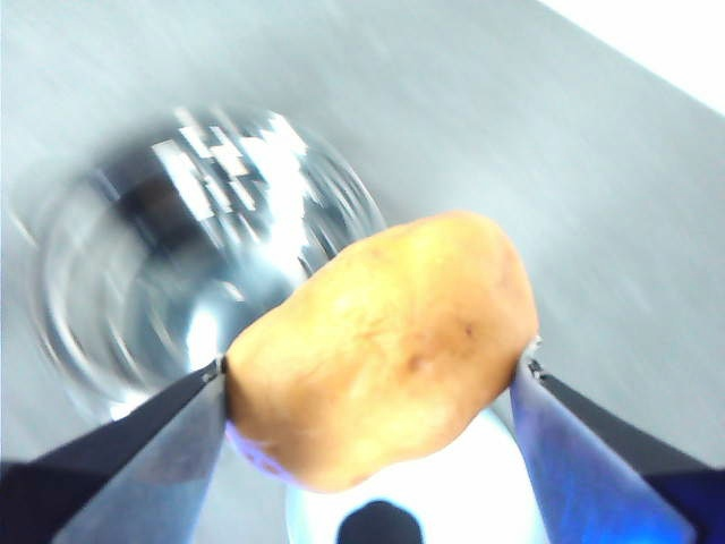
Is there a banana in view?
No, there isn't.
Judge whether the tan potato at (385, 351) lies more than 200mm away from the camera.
no
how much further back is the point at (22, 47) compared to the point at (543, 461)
443mm
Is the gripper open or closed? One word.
Closed
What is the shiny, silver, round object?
A metal bowl or pot
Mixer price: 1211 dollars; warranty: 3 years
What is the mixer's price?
1211 dollars
